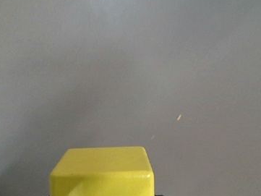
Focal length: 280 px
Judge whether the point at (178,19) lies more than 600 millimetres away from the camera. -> No
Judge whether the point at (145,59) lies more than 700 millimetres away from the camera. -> No
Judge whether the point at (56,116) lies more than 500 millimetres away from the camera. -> No
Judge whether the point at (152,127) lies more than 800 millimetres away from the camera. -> No
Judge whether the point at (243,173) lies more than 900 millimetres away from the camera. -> No
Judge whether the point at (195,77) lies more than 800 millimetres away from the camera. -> No
